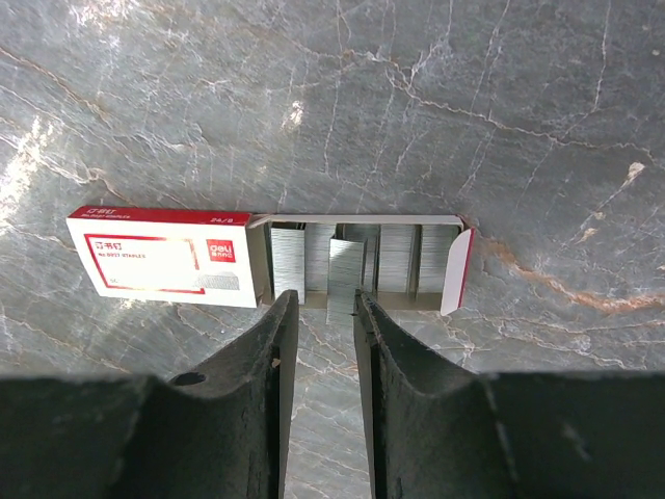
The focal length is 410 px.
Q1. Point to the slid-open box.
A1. x=167, y=260

